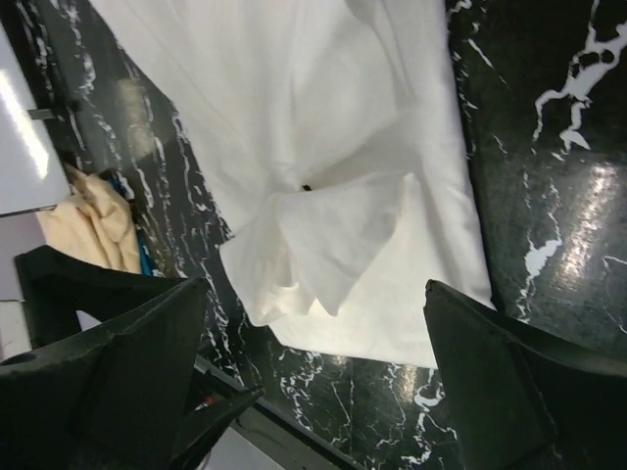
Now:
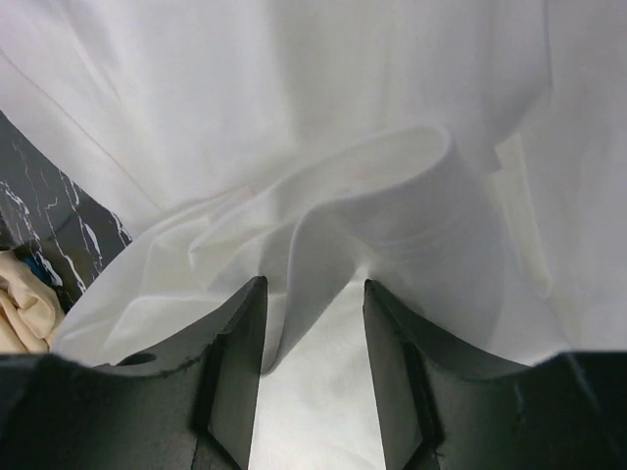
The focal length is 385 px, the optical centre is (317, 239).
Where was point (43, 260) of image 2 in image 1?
[121, 178]
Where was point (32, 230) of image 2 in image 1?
[115, 153]
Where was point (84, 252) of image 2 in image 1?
[153, 162]
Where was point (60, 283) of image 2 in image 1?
[132, 196]
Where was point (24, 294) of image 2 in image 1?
[107, 202]
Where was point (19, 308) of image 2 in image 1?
[102, 217]
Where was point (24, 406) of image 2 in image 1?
on the gripper
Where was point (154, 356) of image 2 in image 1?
on the gripper
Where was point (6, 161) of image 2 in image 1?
[103, 96]
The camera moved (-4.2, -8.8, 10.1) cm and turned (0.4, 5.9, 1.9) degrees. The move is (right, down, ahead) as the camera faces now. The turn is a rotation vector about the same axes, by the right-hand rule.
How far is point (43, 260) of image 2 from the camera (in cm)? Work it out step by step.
Same point in image 1: (121, 178)
Lens distortion: small
Without the rotation = (121, 178) rotated by (-0.4, -5.9, -1.9) degrees = (66, 185)
Shift in y = 185 - 260 = -75 px
Pixels from centre = 185 - 239 = -54 px
Depth = (focal length * move down - pixels from centre * move ahead) / shift = (385 * (-8.8) - (-54) * 10.1) / (-75) = (-3388 - (-545.4)) / (-75) = -2842.6 / (-75) = 37.9 cm
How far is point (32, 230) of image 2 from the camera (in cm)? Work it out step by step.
Same point in image 1: (115, 153)
Lens distortion: small
Without the rotation = (115, 153) rotated by (-0.4, -5.9, -1.9) degrees = (59, 158)
Shift in y = 158 - 230 = -72 px
Pixels from centre = 158 - 239 = -81 px
Depth = (focal length * move down - pixels from centre * move ahead) / shift = (385 * (-8.8) - (-81) * 10.1) / (-72) = (-3388 - (-818.1)) / (-72) = -2569.9 / (-72) = 35.7 cm
